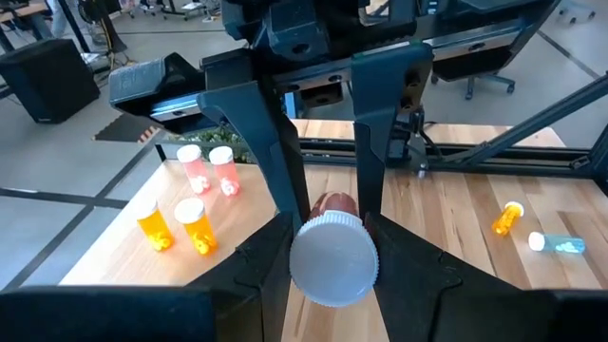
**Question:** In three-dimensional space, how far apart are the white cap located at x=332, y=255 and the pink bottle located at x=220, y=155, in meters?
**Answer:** 0.295 m

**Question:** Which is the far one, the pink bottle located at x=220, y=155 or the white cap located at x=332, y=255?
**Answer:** the pink bottle

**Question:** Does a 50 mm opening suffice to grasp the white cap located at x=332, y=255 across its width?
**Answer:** yes

